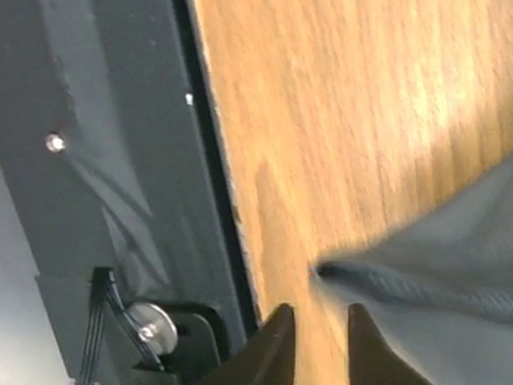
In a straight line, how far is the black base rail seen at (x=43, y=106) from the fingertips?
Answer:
Approximately 19.0 cm.
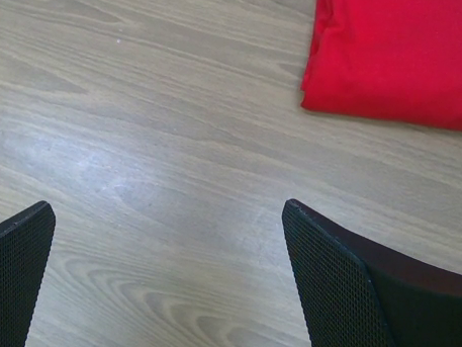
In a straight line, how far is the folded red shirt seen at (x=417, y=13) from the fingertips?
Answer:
Approximately 26.9 cm.
